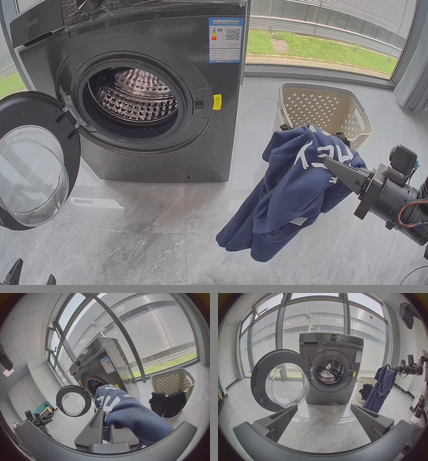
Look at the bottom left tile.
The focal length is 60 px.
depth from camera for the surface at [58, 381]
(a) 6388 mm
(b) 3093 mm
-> (b)
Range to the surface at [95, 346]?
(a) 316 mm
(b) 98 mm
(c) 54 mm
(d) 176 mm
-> (a)
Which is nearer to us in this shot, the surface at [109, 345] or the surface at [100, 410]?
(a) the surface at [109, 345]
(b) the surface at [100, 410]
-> (b)
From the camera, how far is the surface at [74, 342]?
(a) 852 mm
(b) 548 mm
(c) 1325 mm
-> (c)
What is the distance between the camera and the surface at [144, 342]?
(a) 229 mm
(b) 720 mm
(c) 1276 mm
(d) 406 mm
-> (b)
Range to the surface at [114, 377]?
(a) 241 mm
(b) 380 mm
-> (b)
